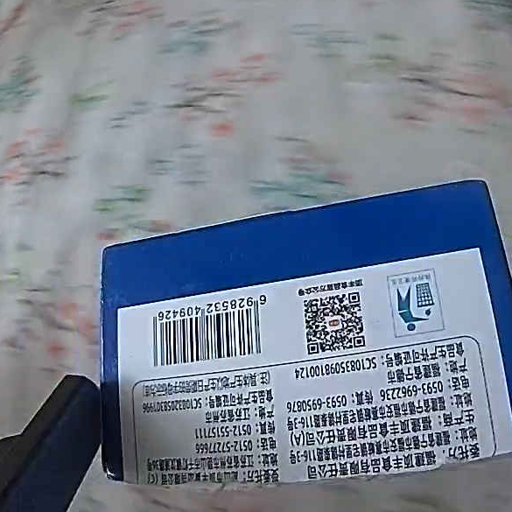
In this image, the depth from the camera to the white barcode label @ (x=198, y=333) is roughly 10.4 cm.
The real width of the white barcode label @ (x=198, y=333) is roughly 1.1 cm.
